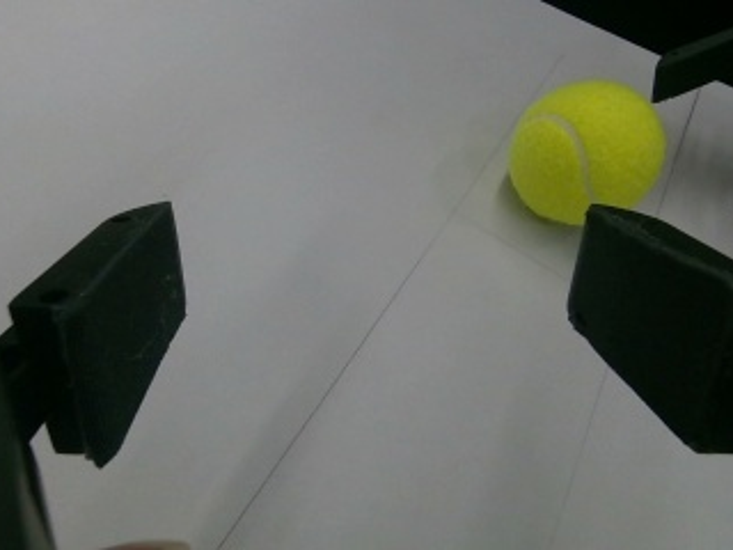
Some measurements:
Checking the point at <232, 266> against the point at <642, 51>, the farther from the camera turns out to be the point at <642, 51>.
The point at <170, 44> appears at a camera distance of 27.1cm.
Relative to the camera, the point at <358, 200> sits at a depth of 23.8cm.
